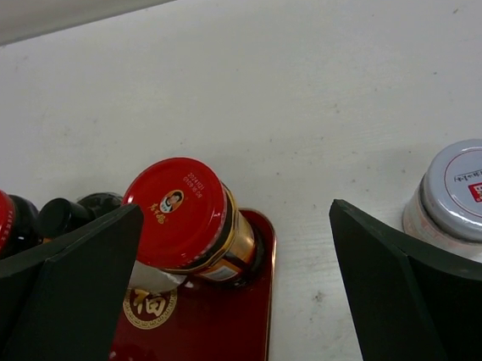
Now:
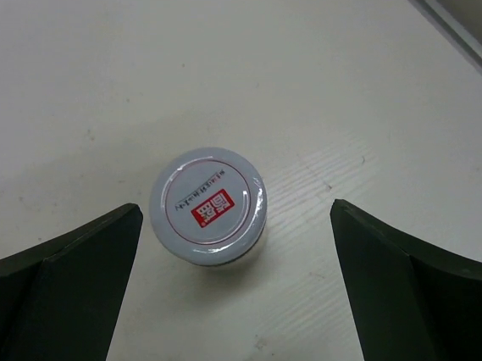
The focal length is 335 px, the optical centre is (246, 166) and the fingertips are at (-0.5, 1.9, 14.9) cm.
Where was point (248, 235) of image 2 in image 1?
out of view
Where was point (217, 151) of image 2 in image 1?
out of view
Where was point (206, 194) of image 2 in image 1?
out of view
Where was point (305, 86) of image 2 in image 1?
out of view
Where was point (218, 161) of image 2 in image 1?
out of view
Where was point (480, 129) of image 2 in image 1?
out of view
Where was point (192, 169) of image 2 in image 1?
[475, 154]
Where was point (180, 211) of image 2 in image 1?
[457, 182]
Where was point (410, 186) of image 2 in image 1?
out of view
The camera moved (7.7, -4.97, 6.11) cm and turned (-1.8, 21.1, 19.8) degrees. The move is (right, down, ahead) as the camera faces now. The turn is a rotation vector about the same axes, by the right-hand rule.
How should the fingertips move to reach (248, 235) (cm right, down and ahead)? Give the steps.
Match in image 1: out of view, so can't triangulate
Estimated depth: about 16.5 cm
Right of the camera = (x - centre x) * depth / focal length = (248 - 246) * 16.5 / 335 = 0.1 cm
Down from the camera = (y - centre y) * depth / focal length = (235 - 166) * 16.5 / 335 = 3.4 cm
Offset = (right, down, depth) - fingertips = (0.1, 3.4, 16.5) - (-0.5, 1.9, 14.9) = (0.6, 1.5, 1.6) cm
Would closing now pinch that exact spot? no
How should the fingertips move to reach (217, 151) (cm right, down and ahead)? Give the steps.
Match in image 1: out of view, so can't triangulate
Estimated depth: about 17.9 cm
Right of the camera = (x - centre x) * depth / focal length = (217 - 246) * 17.9 / 335 = -1.5 cm
Down from the camera = (y - centre y) * depth / focal length = (151 - 166) * 17.9 / 335 = -0.8 cm
Offset = (right, down, depth) - fingertips = (-1.5, -0.8, 17.9) - (-0.5, 1.9, 14.9) = (-1.0, -2.7, 3.0) cm
Would closing now pinch that exact spot? no
